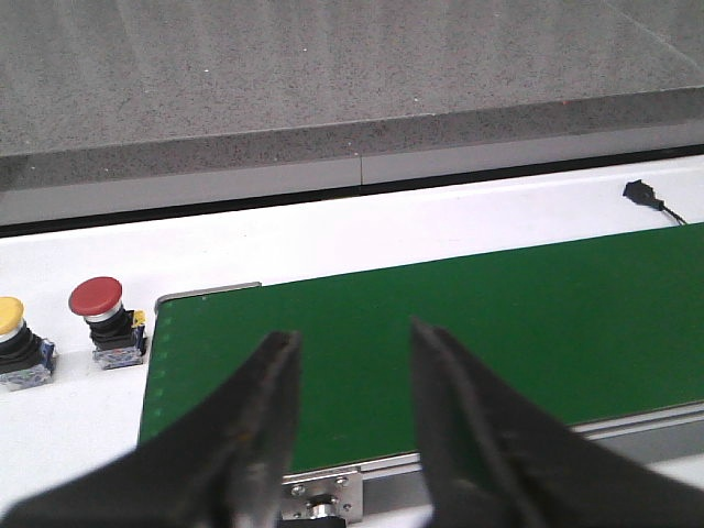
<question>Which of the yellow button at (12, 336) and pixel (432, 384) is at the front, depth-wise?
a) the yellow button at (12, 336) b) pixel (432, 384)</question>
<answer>b)</answer>
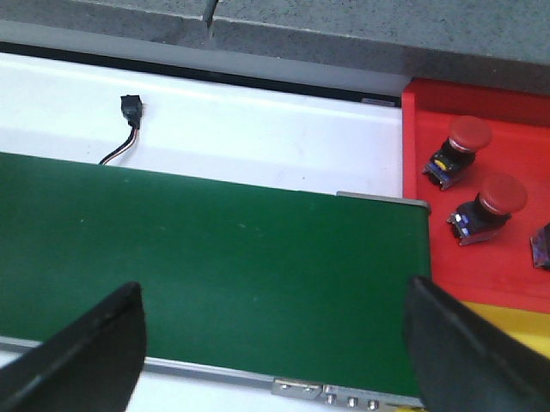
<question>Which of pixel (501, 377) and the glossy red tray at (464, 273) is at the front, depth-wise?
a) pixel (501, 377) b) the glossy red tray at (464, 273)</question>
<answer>a)</answer>
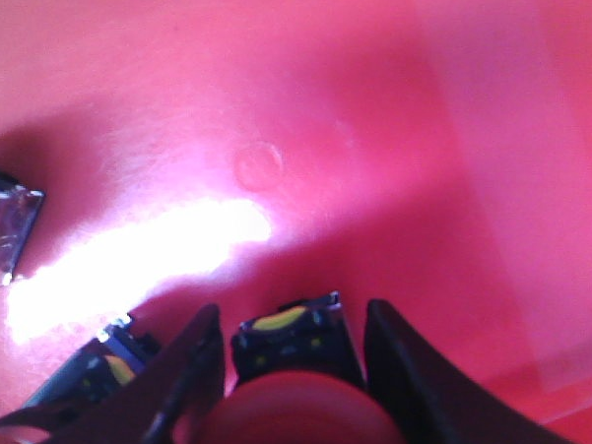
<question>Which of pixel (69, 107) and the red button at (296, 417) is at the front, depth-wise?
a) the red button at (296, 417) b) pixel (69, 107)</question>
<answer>a)</answer>
